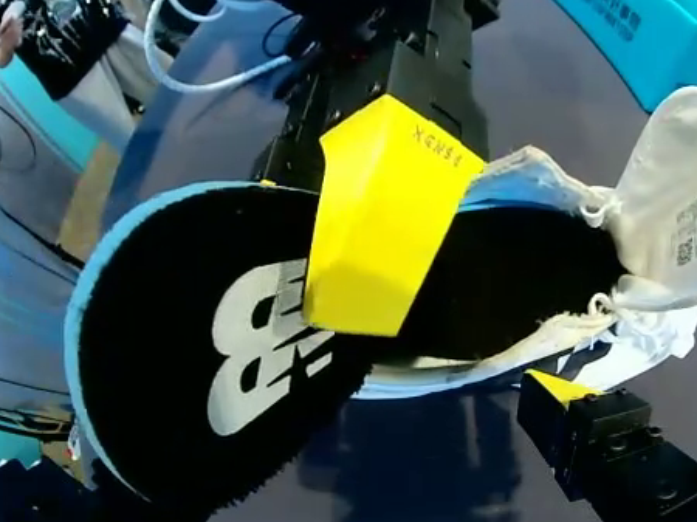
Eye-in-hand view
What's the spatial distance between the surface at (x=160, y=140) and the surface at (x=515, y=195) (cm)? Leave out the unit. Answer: 38.2
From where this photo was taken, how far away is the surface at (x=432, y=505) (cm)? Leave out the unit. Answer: 15.5
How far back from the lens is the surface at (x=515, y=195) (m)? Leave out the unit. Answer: 0.116
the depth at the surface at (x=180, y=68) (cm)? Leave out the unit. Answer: 39.3
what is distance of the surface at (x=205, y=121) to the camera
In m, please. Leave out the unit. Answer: 0.318
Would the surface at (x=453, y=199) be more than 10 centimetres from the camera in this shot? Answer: no
